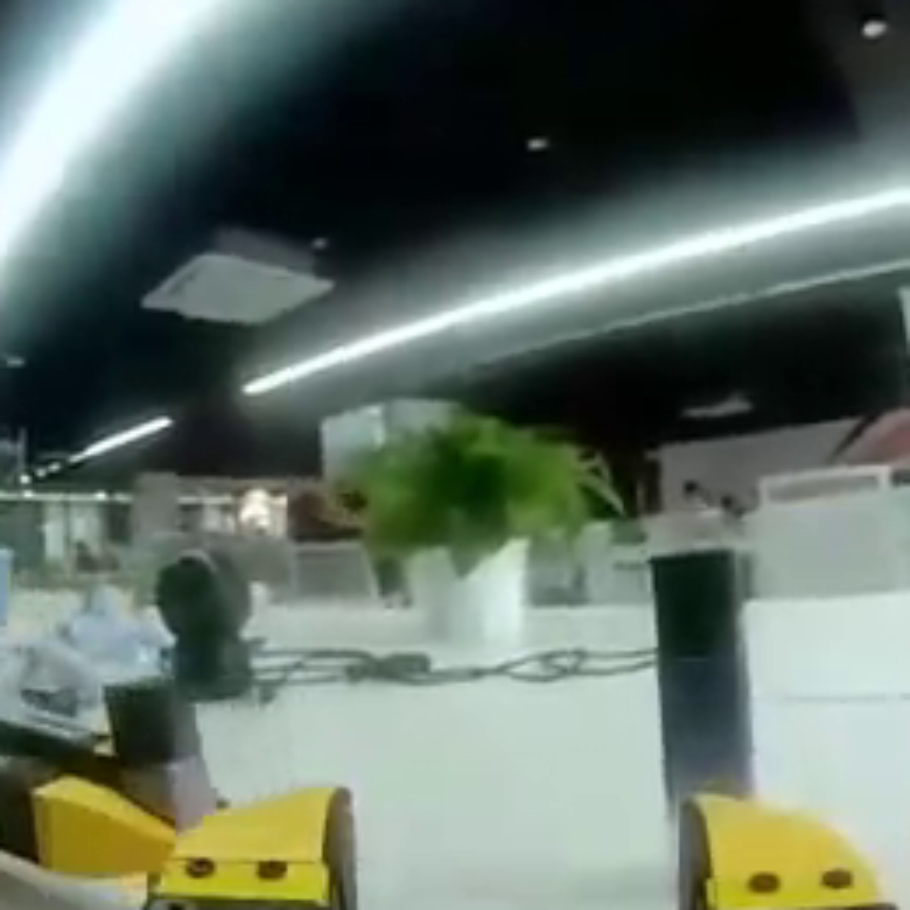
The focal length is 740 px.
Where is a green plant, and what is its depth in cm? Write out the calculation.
Location: (477, 484)
Endpoints: (446, 419), (500, 544)
Apparent span = √((500 − 446)² + (544 − 419)²) = 136 px
Actual span ≈ 18.4 cm
Distance from the camera = focal length × actual span ÷ apparent span = 740 × 18.4 ÷ 136 = 100.1 cm
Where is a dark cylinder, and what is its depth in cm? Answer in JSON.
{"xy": [694, 582], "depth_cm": 23.6}
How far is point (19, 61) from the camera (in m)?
1.983
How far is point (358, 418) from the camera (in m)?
5.116
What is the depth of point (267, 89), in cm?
254.0
